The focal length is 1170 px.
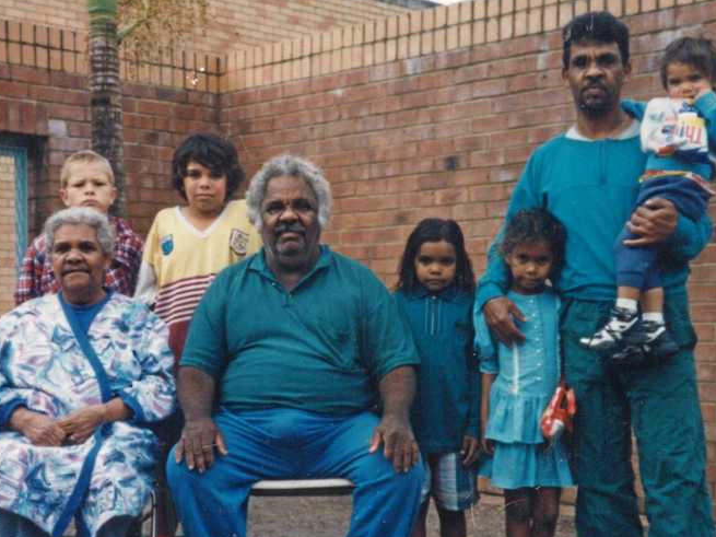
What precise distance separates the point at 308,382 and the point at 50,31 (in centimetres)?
459

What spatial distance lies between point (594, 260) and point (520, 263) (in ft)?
0.85

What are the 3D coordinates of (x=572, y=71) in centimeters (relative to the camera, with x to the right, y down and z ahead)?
(74, -68, 409)

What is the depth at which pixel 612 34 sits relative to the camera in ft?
13.1

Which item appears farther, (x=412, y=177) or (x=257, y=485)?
(x=412, y=177)

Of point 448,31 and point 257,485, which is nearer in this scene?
point 257,485

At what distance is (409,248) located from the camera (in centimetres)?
437

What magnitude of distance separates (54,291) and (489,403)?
1.70 meters

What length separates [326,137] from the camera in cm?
778

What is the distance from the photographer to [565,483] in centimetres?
407

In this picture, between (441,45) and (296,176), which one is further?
(441,45)

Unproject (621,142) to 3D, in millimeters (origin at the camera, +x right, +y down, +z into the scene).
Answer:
(907, -432, 4060)

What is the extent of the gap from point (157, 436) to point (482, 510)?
285cm

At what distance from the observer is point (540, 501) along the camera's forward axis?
4.08 metres

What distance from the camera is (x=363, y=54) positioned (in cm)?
763

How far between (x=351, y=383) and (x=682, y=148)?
1364mm

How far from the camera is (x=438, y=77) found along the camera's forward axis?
7204 millimetres

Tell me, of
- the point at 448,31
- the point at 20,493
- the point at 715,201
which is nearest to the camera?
the point at 20,493

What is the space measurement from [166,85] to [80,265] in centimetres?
425

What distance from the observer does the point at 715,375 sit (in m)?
5.95

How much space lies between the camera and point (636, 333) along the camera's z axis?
383 centimetres

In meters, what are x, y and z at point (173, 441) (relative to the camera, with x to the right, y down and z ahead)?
(-0.69, 0.65, 4.40)

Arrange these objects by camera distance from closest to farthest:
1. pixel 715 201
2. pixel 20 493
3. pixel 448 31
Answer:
pixel 20 493
pixel 715 201
pixel 448 31
